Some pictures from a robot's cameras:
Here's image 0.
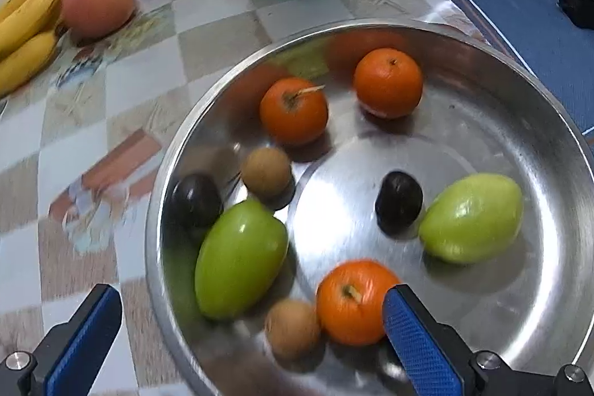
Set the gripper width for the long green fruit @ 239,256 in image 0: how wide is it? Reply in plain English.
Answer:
The breadth of the long green fruit @ 239,256 in image 0 is about 3.7 cm.
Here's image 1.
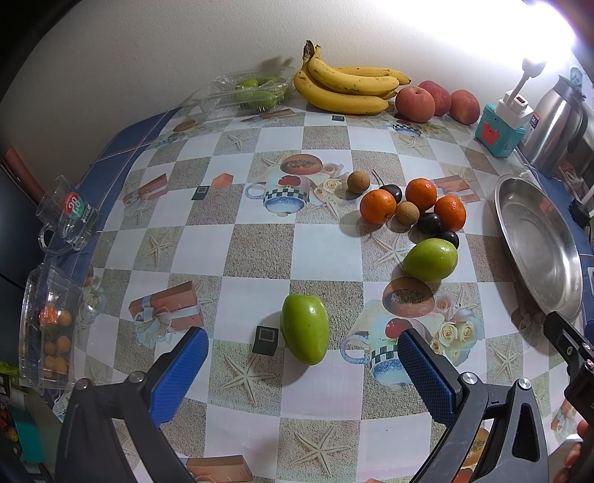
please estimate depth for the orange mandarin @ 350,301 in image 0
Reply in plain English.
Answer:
Measured from the camera, the orange mandarin @ 350,301 in image 0 is 12.7 cm away.
